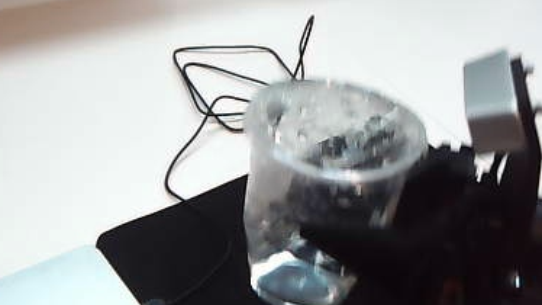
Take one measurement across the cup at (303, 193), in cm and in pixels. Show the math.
Actual size ≈ 14.2 cm
Endpoints: (255, 291), (358, 86)
Size in the image = √((358 - 255)² + (291 - 86)²) = 229 px
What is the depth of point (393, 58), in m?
0.772
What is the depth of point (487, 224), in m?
0.351
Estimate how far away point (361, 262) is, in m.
0.359
